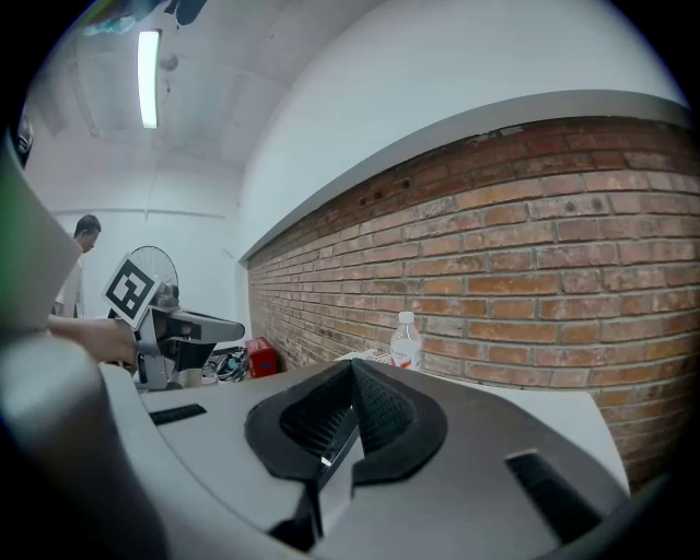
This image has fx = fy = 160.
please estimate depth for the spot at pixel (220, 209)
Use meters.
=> 2.090 m
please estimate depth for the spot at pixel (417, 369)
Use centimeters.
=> 32.1 cm
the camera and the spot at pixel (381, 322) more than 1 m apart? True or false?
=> False
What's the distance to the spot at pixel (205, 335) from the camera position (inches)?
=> 6.1 in
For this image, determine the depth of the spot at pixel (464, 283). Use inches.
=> 15.5 in
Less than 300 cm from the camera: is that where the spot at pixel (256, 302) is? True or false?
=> True
